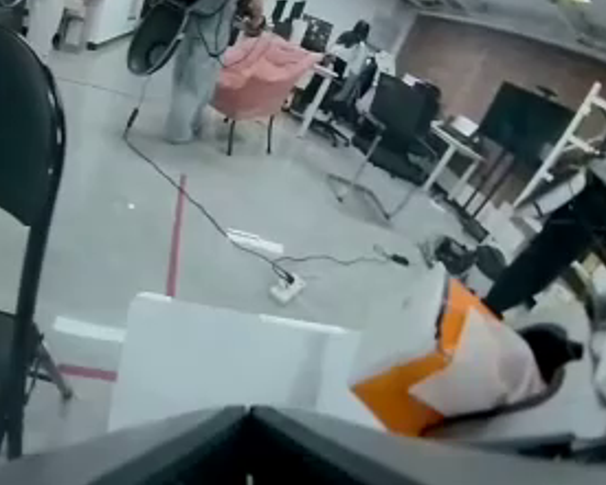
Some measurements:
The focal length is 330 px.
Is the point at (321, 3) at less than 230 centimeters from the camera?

no

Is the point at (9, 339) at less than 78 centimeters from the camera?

yes

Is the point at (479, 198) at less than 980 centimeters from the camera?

yes

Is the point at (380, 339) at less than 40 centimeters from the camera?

yes

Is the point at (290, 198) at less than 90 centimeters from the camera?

no

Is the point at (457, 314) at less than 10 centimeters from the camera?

no

